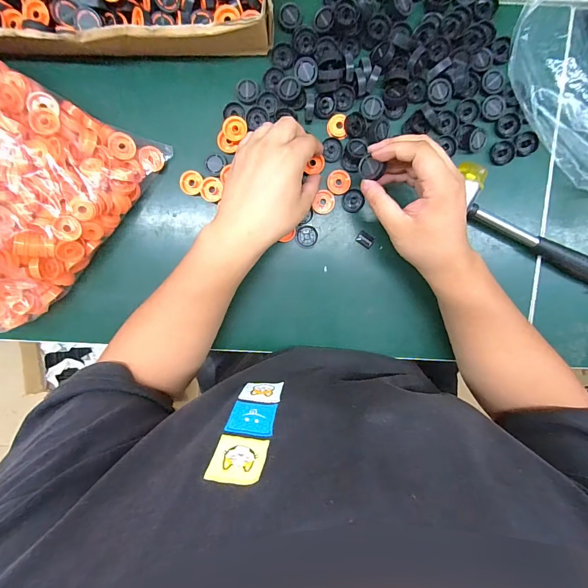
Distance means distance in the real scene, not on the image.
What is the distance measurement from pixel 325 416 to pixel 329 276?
0.566 ft

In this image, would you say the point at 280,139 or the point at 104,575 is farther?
the point at 280,139

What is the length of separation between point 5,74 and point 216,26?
20.7 centimetres

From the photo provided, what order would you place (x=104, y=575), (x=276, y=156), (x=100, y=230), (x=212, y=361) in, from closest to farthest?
(x=104, y=575), (x=276, y=156), (x=100, y=230), (x=212, y=361)

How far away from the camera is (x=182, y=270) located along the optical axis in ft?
1.074

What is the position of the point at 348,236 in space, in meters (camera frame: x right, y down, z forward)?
(0.064, -0.068, 0.391)

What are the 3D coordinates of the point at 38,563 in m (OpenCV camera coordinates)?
(-0.123, 0.130, 0.161)

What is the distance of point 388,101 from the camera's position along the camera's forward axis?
1.214 ft

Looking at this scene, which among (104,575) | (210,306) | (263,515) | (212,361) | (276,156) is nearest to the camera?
(104,575)

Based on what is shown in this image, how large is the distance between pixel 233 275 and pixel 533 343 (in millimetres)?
306

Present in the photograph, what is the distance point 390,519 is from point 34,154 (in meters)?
0.418

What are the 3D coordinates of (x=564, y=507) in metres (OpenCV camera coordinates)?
(0.170, 0.133, 0.210)

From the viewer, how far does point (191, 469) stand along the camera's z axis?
8.60 inches

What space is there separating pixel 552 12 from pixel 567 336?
1.172ft

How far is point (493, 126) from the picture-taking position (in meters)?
0.373

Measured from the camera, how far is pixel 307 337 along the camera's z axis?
1.331ft

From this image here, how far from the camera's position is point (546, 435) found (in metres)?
0.306

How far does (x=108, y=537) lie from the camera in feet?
0.576

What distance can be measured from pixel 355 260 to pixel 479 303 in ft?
0.452

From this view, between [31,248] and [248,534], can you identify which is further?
[31,248]

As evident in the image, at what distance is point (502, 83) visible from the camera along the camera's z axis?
0.360 meters

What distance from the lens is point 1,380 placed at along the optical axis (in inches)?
49.63
